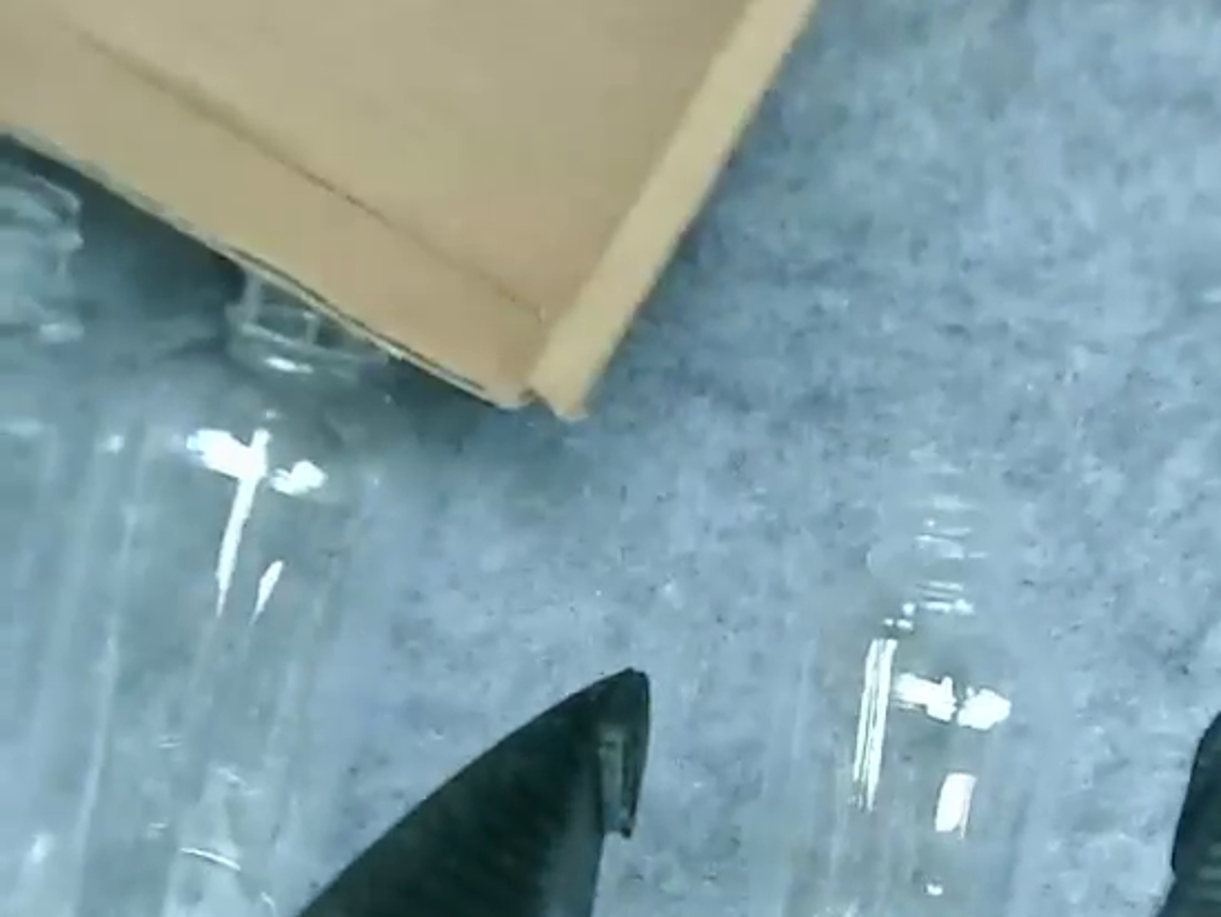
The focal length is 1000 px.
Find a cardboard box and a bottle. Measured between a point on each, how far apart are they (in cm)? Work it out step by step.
Cardboard box: at (476, 165), depth ≈ 13.8 cm
Bottle: at (904, 758), depth ≈ 16.8 cm
Difference in the image plane ≈ 11.0 cm
Depth difference = 16.8 - 13.8 = 3.0 cm
Straight-line distance = sqrt(difference in the image plane^2 + depth difference^2) = sqrt(11.0^2 + 3.0^2) = 11.4 cm
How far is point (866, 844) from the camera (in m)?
0.17
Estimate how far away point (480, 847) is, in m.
0.09
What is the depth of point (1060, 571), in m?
0.16
